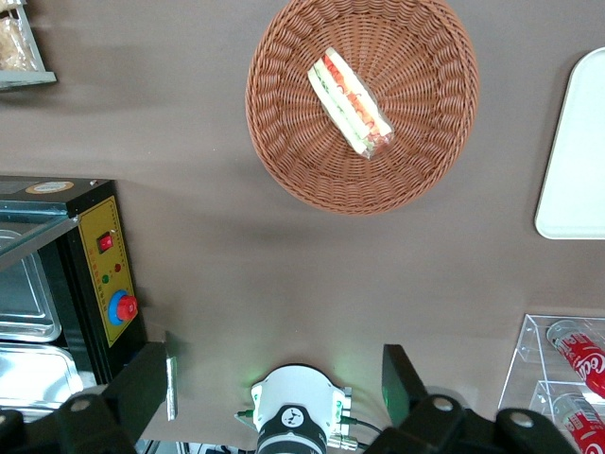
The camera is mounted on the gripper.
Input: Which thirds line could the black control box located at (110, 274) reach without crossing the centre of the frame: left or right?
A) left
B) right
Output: A) left
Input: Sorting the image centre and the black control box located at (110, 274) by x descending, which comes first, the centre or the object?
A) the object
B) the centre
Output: B) the centre
